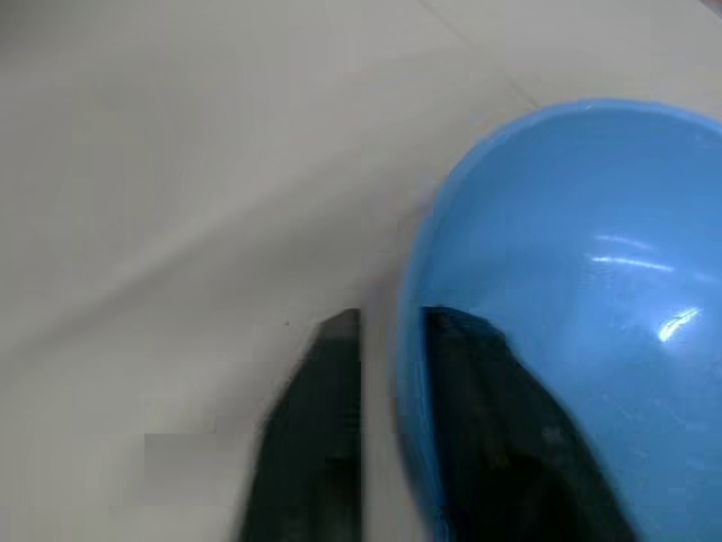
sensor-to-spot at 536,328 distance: 12.5 centimetres
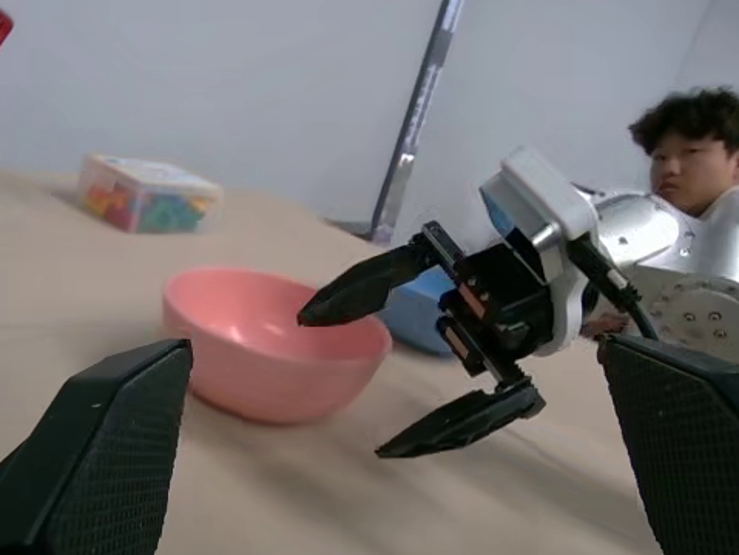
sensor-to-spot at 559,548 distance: 29.7 centimetres
